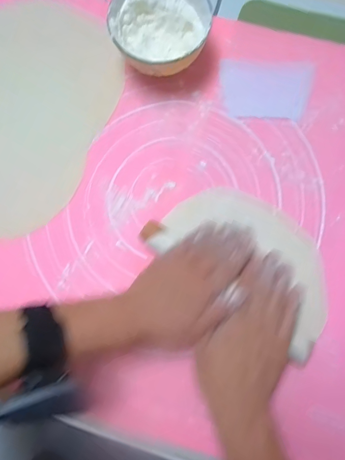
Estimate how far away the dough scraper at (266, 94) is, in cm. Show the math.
Opposite edges: (220, 88), (310, 93)
Actual size: about 11.2 cm
Size in the image = sqrt((310 - 220)^2 + (93 - 88)^2) = 90 px
Focal length: about 370 px
Depth = focal length * actual size / size in the image = 370 * 11.2 / 90 = 46.0 cm
